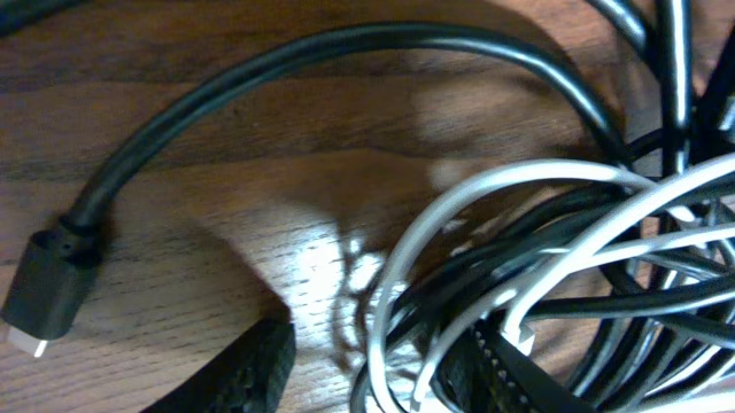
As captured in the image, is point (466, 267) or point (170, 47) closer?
point (170, 47)

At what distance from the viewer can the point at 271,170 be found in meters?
0.075

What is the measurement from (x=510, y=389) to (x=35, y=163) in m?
0.093

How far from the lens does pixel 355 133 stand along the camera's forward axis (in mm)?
76

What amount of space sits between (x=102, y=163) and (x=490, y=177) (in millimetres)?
74

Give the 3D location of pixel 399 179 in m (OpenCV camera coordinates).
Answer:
(0.006, -0.006, 0.082)

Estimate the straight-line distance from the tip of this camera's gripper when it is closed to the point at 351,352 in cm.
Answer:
1.2

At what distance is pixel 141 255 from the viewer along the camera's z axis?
7.8 centimetres

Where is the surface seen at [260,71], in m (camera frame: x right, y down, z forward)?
(-0.019, -0.024, 0.065)

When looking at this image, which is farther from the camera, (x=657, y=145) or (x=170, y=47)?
(x=657, y=145)

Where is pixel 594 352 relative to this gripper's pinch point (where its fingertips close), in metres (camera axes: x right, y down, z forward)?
(0.068, 0.010, 0.015)

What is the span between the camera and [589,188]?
0.273 ft

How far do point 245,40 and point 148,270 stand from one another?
0.052 m

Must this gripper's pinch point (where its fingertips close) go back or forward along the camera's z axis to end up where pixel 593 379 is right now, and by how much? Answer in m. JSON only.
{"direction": "forward", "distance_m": 0.018}

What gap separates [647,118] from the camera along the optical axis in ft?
0.297

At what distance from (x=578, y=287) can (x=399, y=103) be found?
7.7 cm

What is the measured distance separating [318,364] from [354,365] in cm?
1.0

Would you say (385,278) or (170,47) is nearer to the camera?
(170,47)

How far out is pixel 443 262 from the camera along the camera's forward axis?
3.45 inches

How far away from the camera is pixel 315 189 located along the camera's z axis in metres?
0.079

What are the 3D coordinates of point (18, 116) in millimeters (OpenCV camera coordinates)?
(-59, -15, 62)

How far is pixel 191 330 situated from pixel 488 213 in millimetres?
77

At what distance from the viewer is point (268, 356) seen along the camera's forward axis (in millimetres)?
84

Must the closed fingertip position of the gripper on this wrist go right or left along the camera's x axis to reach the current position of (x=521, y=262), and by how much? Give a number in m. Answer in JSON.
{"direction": "right", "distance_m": 0.034}

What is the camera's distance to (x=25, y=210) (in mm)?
68
